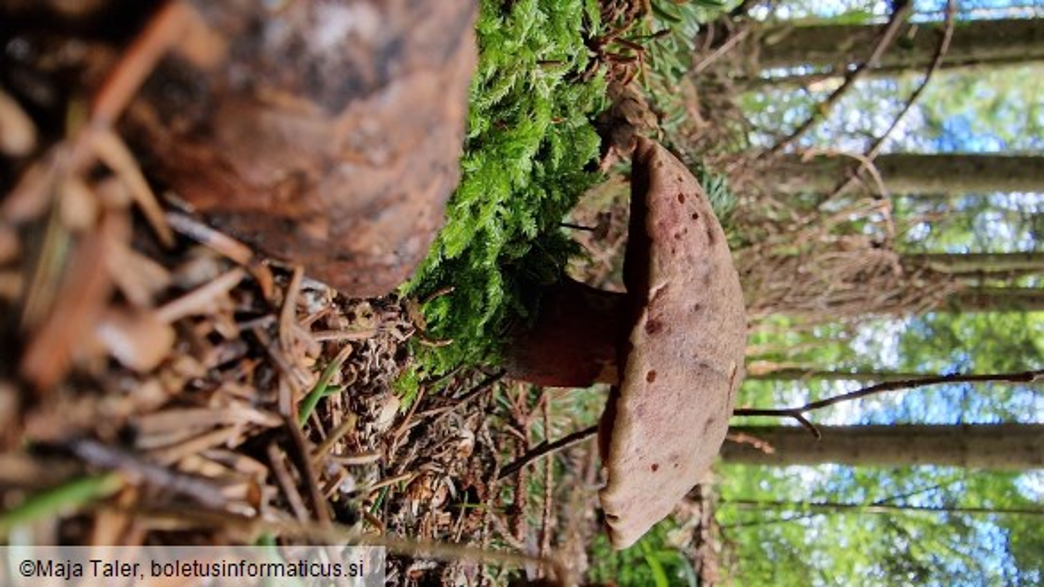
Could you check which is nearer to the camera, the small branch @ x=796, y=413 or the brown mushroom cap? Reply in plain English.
Of the small branch @ x=796, y=413 and the brown mushroom cap, the lower depth value goes to the brown mushroom cap.
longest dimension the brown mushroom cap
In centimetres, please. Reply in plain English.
The longest visible dimension of the brown mushroom cap is 10.5 centimeters.
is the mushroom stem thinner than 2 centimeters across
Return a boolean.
False
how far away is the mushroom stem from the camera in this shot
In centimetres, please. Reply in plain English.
The camera's distance to the mushroom stem comes out to 31.1 centimeters.
